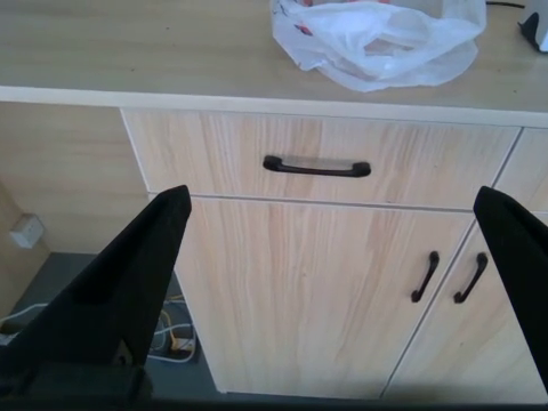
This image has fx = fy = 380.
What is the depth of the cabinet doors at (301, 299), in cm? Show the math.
Actual size: about 42.5 cm
Edge pixels: (183, 292), (425, 308)
Size in the image = sqrt((425 - 183)^2 + (308 - 292)^2) = 243 px
Distance from the camera = focal length * actual size / size in the image = 380 * 42.5 / 243 = 66.5 cm
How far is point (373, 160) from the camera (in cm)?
44.4
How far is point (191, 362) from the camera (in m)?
1.123
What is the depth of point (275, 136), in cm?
42.3
